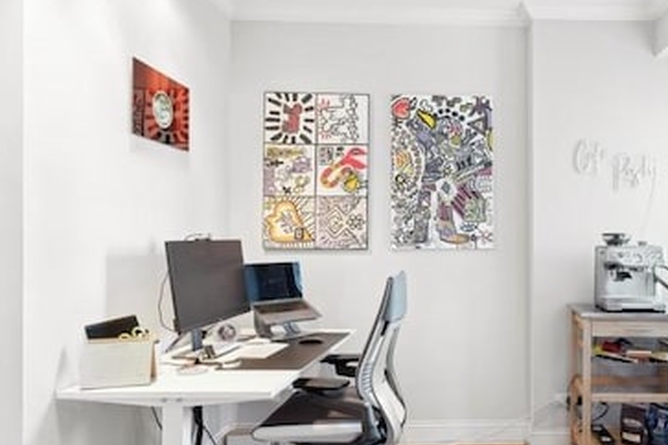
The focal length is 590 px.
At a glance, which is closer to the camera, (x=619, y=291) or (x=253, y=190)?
(x=619, y=291)

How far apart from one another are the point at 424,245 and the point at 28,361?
7.01ft

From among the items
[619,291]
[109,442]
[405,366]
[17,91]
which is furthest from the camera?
[405,366]

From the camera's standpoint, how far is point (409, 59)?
11.5ft

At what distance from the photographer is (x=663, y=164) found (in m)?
3.19

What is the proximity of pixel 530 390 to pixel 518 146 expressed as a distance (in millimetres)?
1436

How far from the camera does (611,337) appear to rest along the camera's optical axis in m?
2.93

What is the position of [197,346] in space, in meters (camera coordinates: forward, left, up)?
(2.61, 0.57, -0.54)

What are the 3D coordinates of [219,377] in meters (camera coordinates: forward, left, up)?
(2.14, 0.40, -0.55)

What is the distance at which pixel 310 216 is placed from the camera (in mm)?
3516

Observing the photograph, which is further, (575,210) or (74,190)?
(575,210)

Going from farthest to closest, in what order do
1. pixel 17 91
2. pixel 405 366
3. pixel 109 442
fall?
pixel 405 366, pixel 109 442, pixel 17 91

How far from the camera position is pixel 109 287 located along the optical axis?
2.34 metres

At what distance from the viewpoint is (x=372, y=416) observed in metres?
2.23

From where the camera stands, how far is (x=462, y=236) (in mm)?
3413

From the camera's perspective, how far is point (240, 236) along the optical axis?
3557 millimetres

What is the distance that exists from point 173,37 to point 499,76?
5.95ft

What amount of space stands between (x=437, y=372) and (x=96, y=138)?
7.28 ft

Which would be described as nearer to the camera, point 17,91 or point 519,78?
point 17,91

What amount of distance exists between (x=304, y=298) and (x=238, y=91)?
1292 mm

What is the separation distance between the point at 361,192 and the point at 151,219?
4.16 feet

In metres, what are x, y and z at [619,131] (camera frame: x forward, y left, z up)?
(3.24, -1.65, 0.53)

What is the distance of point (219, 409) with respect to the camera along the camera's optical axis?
3.31 m
